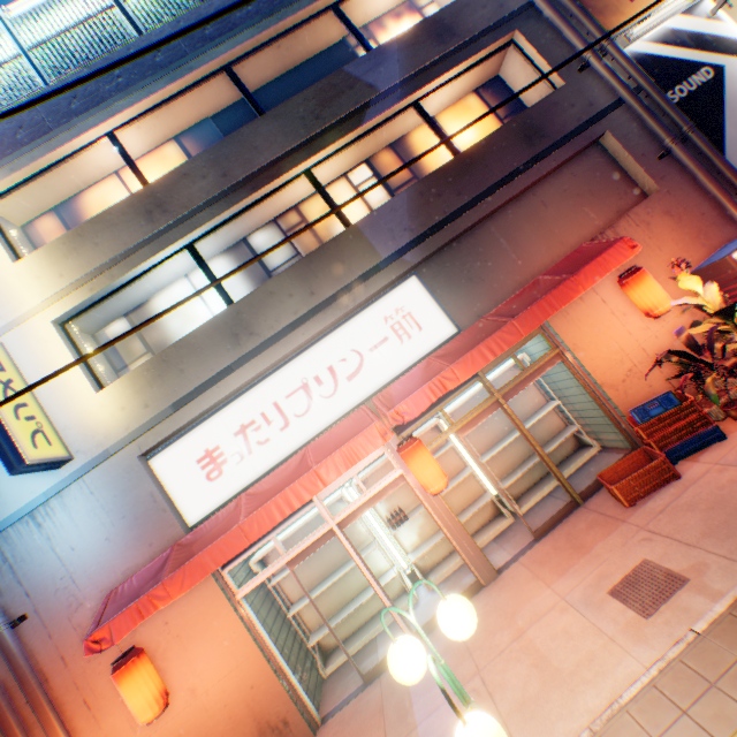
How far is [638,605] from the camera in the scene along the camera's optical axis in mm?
4219

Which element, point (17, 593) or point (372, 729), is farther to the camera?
point (17, 593)

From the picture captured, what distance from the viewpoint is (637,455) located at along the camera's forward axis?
20.6 feet

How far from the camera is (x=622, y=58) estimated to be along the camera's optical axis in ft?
25.0

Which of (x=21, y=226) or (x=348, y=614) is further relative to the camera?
(x=21, y=226)

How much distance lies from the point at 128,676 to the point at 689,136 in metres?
13.6

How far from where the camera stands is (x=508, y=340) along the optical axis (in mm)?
5969

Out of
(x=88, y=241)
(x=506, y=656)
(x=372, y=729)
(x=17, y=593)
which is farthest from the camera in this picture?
(x=88, y=241)

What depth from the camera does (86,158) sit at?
7.72 m

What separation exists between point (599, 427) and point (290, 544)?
7052mm

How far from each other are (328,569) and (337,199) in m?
8.23

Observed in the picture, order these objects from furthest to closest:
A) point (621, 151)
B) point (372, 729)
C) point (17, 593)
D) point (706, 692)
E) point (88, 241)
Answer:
point (621, 151), point (88, 241), point (17, 593), point (372, 729), point (706, 692)

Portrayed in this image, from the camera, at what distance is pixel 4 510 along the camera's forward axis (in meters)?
6.23

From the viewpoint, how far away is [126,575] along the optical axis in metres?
6.13

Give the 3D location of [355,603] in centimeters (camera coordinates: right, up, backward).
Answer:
(-27, -484, -757)

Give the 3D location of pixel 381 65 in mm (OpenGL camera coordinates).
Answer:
(281, 6436, -7816)

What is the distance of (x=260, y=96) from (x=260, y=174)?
306 cm

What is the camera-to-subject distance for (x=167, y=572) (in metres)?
5.38

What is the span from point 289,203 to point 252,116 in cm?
254

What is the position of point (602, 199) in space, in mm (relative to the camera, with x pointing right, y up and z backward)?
(4966, 3575, -7809)

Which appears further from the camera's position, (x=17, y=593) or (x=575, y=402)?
(x=575, y=402)

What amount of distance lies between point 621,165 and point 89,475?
1207 centimetres

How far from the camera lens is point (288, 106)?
7.59 metres
